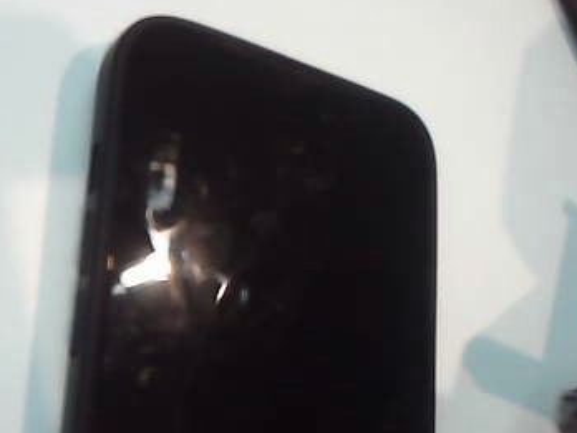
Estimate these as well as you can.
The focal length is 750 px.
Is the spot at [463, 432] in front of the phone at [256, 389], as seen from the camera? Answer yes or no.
no
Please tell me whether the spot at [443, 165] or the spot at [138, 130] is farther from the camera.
the spot at [443, 165]
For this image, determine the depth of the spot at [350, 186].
166 mm
